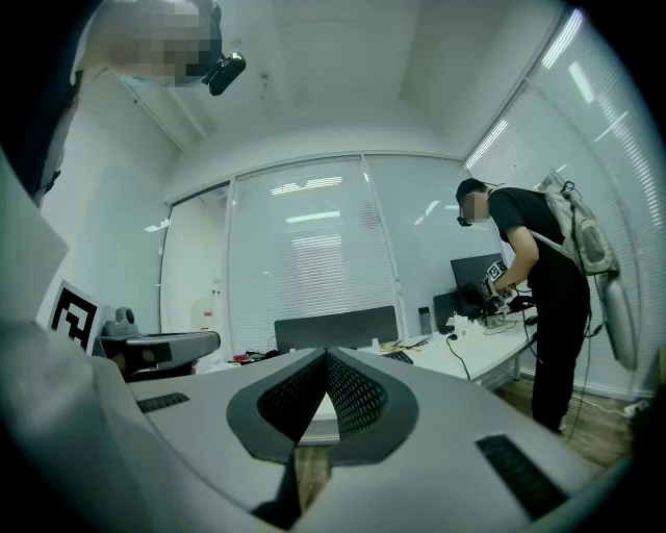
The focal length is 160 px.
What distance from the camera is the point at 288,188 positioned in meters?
1.23

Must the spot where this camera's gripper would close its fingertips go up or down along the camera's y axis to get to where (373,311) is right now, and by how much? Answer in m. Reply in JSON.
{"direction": "down", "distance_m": 0.204}

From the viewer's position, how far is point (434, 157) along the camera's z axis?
4.062 feet

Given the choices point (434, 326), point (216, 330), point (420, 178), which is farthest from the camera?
point (420, 178)

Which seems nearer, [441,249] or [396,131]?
[441,249]

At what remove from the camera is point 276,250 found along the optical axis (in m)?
1.12

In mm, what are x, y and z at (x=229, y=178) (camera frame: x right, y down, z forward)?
(-997, -904, 1250)

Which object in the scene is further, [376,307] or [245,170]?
[245,170]

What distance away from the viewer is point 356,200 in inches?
46.38

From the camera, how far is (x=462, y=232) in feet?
3.53

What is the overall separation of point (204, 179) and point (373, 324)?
6.929ft

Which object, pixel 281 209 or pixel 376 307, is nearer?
pixel 376 307

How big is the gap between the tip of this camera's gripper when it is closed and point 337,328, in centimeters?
90.1

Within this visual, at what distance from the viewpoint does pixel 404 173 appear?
1.21m

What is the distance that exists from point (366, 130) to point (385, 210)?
40.19 inches

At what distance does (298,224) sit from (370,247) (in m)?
0.57

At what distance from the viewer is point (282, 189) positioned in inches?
48.59

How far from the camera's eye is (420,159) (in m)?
1.24

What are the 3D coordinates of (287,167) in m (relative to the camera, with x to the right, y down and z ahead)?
(-0.407, -0.965, 1.279)

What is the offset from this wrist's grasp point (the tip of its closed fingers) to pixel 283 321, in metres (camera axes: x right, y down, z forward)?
(-0.305, 0.272, 0.868)

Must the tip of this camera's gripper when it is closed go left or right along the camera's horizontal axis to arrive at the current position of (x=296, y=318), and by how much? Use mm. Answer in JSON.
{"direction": "left", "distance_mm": 229}

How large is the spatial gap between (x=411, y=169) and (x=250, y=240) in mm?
1545

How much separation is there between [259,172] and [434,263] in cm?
170.2

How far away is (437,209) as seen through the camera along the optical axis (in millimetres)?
1124

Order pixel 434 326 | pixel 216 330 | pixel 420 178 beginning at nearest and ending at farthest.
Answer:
pixel 434 326
pixel 216 330
pixel 420 178

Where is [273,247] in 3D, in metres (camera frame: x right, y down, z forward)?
(-0.435, -0.177, 1.124)

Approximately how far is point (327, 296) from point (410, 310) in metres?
0.57
